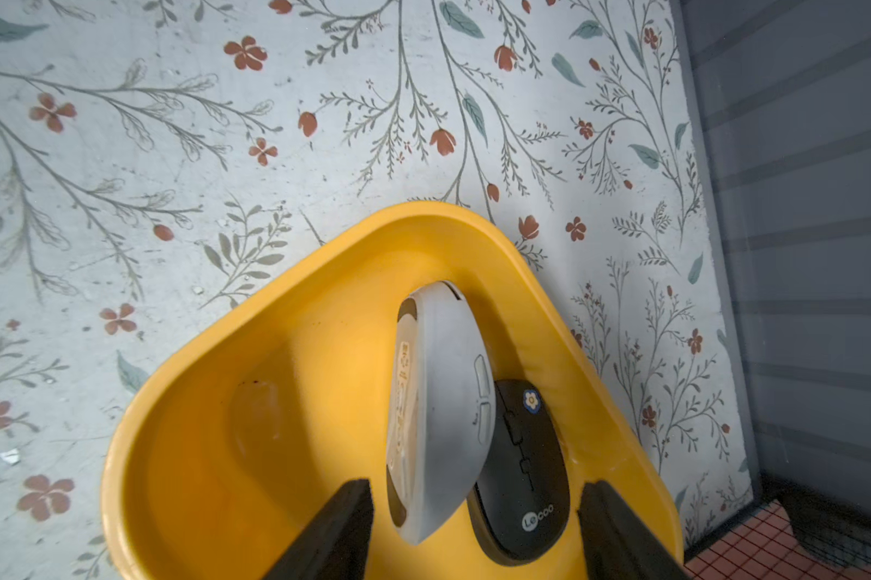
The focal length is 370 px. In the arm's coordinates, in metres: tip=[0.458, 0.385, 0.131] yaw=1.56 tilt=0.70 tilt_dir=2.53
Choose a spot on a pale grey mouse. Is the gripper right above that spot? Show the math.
Pale grey mouse: at (443, 411)
Spot straight below the gripper: (426, 445)
Error right in the image ≈ 0.006 m
Error up in the image ≈ 0.012 m
Image right, in the arm's axes = (cos(yaw), sin(yaw)) = (cos(1.56), sin(1.56)) = (0.011, 1.000)
Image up, in the arm's axes = (-sin(yaw), cos(yaw)) = (-1.000, 0.011)
Move = error right × image right + error up × image up = 0.006 × (0.011, 1.000) + 0.012 × (-1.000, 0.011) = (-0.012, 0.006) m
Target = tip + move = (0.458, 0.385) + (-0.012, 0.006) = (0.446, 0.391) m
Length of the move = √((-0.012)² + 0.006²) = 0.013 m
Lined up (within 0.02 m)? 0.013 < 0.02, so yes
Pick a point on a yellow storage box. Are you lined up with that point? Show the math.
Yellow storage box: at (313, 265)
Spot straight below the gripper: (426, 445)
Error right in the image ≈ -0.043 m
Error up in the image ≈ 0.062 m
Image right, in the arm's axes = (cos(yaw), sin(yaw)) = (cos(1.56), sin(1.56)) = (0.011, 1.000)
Image up, in the arm's axes = (-sin(yaw), cos(yaw)) = (-1.000, 0.011)
Move = error right × image right + error up × image up = -0.043 × (0.011, 1.000) + 0.062 × (-1.000, 0.011) = (-0.062, -0.042) m
Target = tip + move = (0.458, 0.385) + (-0.062, -0.042) = (0.396, 0.343) m
Length of the move = √((-0.062)² + (-0.042)²) = 0.075 m
Lined up (within 0.02 m)? 0.075 ≥ 0.02, so no
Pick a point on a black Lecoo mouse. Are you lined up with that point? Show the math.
Black Lecoo mouse: at (521, 468)
Spot straight below the gripper: (426, 445)
Error right in the image ≈ 0.062 m
Error up in the image ≈ -0.026 m
Image right, in the arm's axes = (cos(yaw), sin(yaw)) = (cos(1.56), sin(1.56)) = (0.011, 1.000)
Image up, in the arm's axes = (-sin(yaw), cos(yaw)) = (-1.000, 0.011)
Move = error right × image right + error up × image up = 0.062 × (0.011, 1.000) + (-0.026) × (-1.000, 0.011) = (0.027, 0.062) m
Target = tip + move = (0.458, 0.385) + (0.027, 0.062) = (0.485, 0.447) m
Length of the move = √(0.027² + 0.062²) = 0.068 m
Lined up (within 0.02 m)? 0.068 ≥ 0.02, so no
